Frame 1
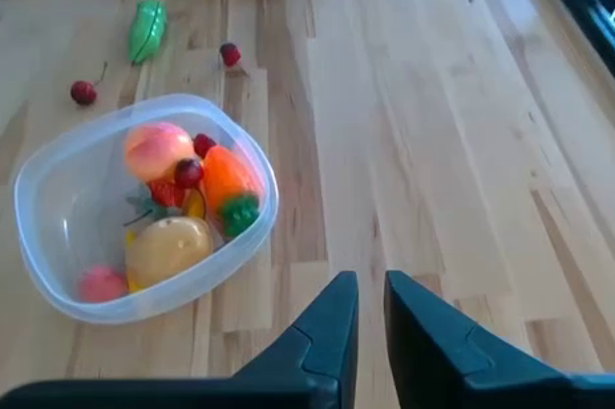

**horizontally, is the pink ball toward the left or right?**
left

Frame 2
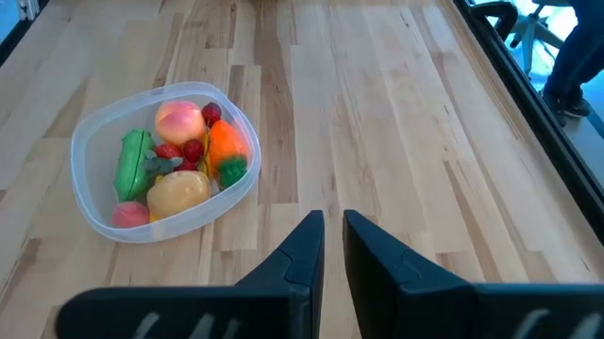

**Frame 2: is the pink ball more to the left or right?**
left

